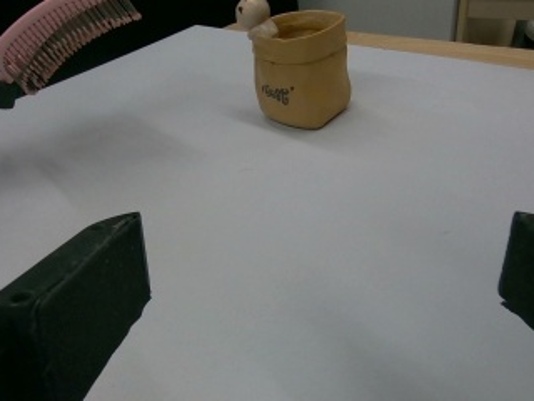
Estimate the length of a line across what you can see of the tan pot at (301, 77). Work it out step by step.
Physical size ≈ 7.4 cm
Edge pixels: (256, 71), (346, 67)
Size in pixels = sqrt((346 - 256)^2 + (71 - 67)^2) = 90 px
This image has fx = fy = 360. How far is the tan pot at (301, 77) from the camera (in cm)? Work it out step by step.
Distance from the camera = focal length * physical size / size in pixels = 360 * 7.4 / 90 = 29.6 cm
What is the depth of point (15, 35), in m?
0.270
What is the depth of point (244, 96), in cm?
38.9
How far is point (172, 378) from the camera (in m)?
0.166
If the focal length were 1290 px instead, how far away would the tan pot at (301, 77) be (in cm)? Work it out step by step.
Distance from the camera = focal length * physical size / size in pixels = 1290 * 7.4 / 90 = 106.1 cm
